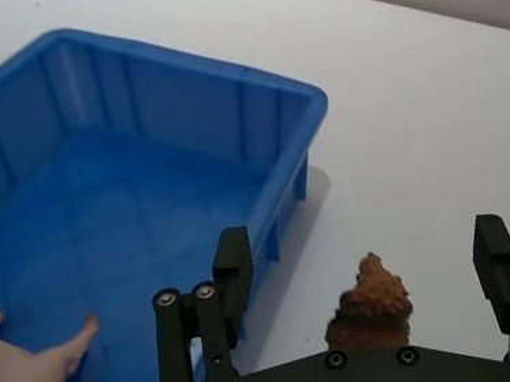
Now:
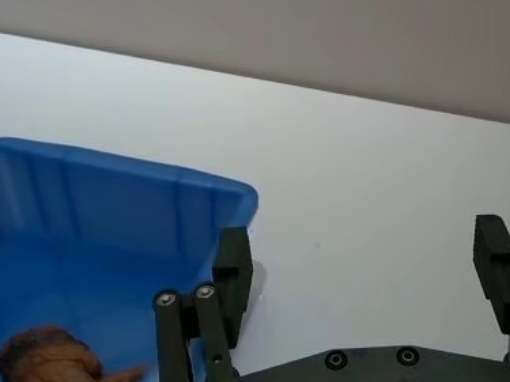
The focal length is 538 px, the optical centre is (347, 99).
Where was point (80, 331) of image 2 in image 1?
[146, 225]
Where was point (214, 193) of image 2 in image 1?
[280, 95]
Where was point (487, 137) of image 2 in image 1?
out of view
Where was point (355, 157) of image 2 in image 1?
[418, 70]
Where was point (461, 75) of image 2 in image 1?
out of view
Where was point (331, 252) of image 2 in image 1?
[394, 164]
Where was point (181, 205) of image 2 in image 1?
[246, 106]
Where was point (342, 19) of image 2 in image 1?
out of view
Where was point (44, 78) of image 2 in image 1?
out of view
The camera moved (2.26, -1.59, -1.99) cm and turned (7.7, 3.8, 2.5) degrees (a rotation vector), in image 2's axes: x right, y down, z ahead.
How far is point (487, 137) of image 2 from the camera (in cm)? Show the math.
In image 1: out of view, so can't triangulate
Depth by eye: about 51.7 cm
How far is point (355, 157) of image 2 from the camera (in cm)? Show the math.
In image 1: (418, 70)
Lens distortion: small
Corrected for the turn = (418, 70) rotated by (-7.7, -3.8, -2.5) degrees = (382, 140)
Shift in x = 382 - 355 = 27 px
Pixels from centre = 382 - 347 = 35 px
Depth = (focal length * move right - pixels from centre * move ahead) / shift = (538 * 2.26 - 35 * (-1.99)) / 27 = (1215.88 - (-69.65)) / 27 = 1285.53 / 27 = 47.6 cm
